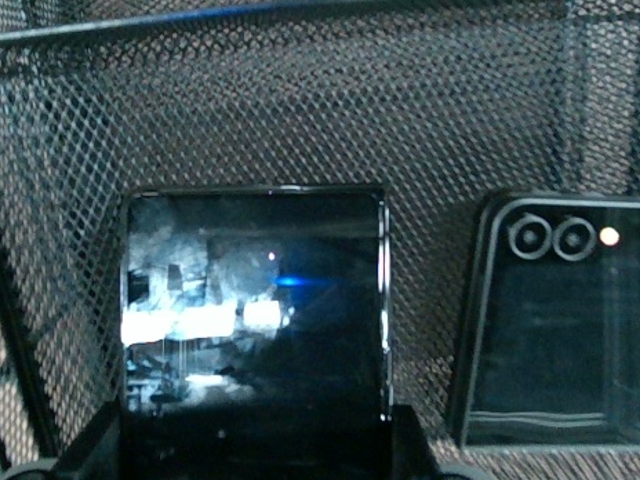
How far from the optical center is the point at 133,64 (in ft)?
0.834

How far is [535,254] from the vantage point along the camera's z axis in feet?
0.506

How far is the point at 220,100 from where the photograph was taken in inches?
10.43

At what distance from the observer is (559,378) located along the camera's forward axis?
16.7 centimetres

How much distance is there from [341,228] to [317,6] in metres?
0.055

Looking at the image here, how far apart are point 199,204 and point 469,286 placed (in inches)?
3.25

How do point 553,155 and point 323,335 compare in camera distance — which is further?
point 553,155

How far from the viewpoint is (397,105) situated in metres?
0.277

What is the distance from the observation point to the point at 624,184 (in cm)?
25.0

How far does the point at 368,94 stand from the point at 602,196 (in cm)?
14.6

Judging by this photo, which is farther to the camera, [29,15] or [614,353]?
[29,15]

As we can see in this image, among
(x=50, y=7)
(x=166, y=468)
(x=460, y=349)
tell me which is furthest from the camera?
(x=50, y=7)

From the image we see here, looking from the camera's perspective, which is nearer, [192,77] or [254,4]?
[254,4]

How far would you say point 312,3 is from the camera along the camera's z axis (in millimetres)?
110

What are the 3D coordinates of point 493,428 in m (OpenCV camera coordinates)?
(0.055, 0.060, 0.171)

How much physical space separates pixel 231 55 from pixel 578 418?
0.213 metres

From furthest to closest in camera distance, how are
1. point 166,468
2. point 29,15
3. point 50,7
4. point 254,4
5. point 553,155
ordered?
point 553,155 > point 50,7 > point 29,15 > point 166,468 > point 254,4

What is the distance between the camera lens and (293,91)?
0.269 metres

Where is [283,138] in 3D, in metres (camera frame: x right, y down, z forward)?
(-0.019, -0.052, 0.273)

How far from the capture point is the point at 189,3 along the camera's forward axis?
25.0 centimetres

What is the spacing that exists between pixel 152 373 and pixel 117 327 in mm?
103

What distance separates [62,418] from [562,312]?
0.162 meters

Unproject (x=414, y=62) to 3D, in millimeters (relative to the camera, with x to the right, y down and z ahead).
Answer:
(48, -91, 273)
